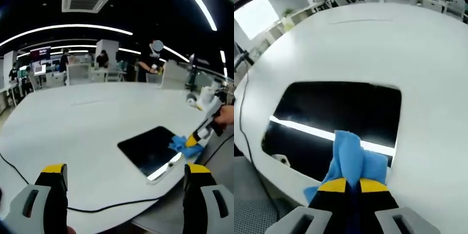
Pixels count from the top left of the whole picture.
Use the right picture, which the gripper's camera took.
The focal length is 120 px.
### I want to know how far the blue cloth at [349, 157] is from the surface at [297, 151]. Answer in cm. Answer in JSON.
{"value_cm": 9.4}

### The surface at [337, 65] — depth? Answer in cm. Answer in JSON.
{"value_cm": 22.9}

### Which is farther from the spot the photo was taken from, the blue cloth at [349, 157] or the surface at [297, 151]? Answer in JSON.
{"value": "surface at [297, 151]"}

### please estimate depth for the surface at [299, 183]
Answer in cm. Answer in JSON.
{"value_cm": 13.6}

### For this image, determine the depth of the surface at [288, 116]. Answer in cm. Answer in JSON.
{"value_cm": 19.2}

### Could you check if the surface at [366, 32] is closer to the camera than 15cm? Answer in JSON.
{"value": false}

